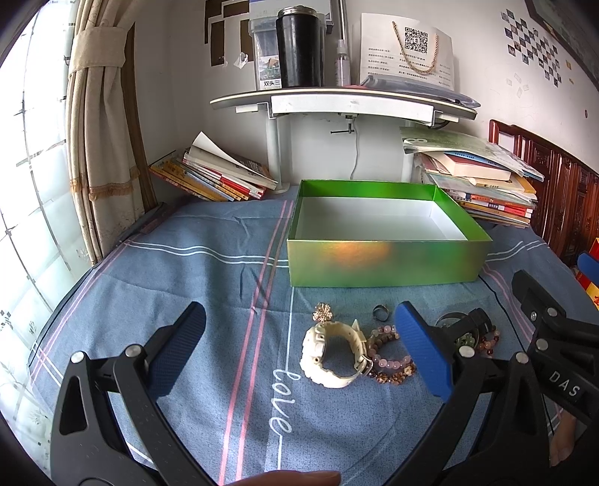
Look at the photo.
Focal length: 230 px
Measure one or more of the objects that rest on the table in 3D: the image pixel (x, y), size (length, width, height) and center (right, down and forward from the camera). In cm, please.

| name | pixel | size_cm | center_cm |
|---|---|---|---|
| white wristwatch | [314, 343] | [6.4, 6.3, 4.0] | [3.1, 10.0, 18.8] |

